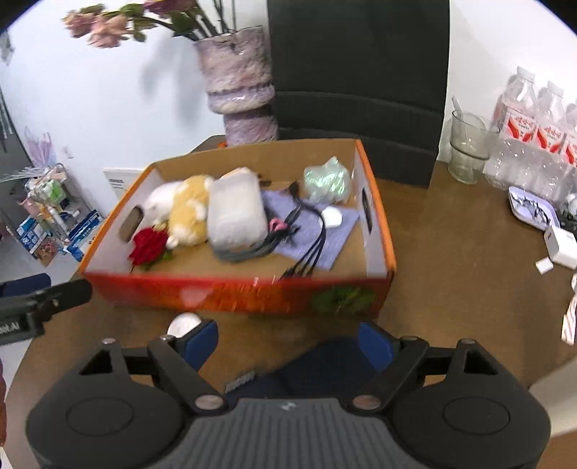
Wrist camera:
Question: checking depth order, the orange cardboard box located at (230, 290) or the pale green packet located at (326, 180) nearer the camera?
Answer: The orange cardboard box

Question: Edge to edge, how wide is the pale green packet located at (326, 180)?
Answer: Around 59 millimetres

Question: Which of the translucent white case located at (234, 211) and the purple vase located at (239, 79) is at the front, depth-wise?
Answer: The translucent white case

